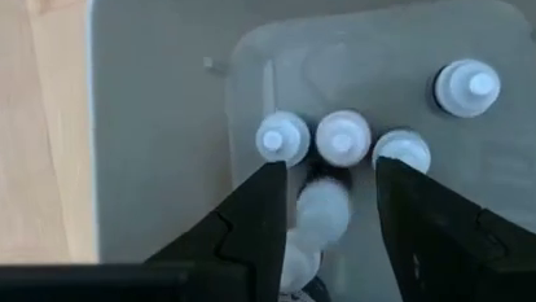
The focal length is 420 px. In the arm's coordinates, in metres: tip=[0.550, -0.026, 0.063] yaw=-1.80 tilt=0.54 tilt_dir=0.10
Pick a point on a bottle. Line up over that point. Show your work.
Bottle: pixel (324, 208)
Where the gripper would land: (337, 168)
Error right in the image ≈ -0.004 m
Error up in the image ≈ -0.012 m
Image right, in the arm's axes = (cos(yaw), sin(yaw)) = (cos(-1.80), sin(-1.80)) = (-0.227, -0.974)
Image up, in the arm's axes = (-sin(yaw), cos(yaw)) = (0.974, -0.227)
Move = error right × image right + error up × image up = -0.004 × (-0.227, -0.974) + (-0.012) × (0.974, -0.227) = (-0.011, 0.007) m
Goal = tip + move = (0.550, -0.026) + (-0.011, 0.007) = (0.539, -0.019) m
Length of the move = √((-0.011)² + 0.007²) = 0.013 m
Already lined up (within 0.02 m)? 0.013 < 0.02, so yes
